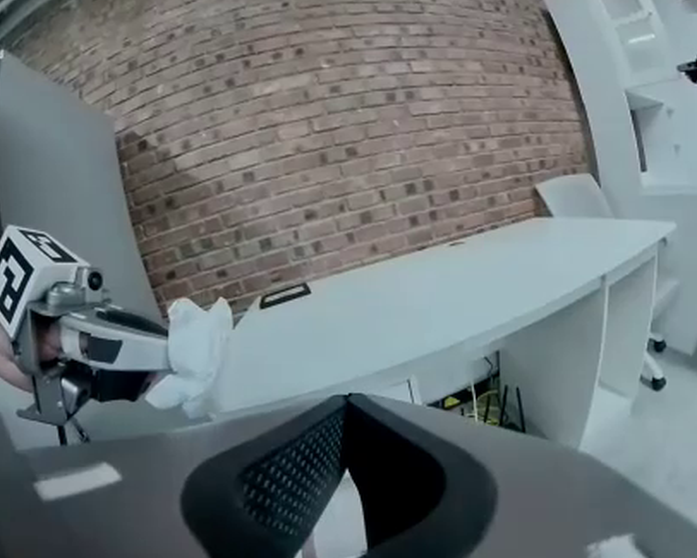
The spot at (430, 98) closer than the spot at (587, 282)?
no

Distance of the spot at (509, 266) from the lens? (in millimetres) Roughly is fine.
about 538mm

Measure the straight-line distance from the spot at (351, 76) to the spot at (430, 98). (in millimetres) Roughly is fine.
about 307mm

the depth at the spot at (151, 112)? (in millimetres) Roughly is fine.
about 693mm

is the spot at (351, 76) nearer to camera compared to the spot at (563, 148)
yes

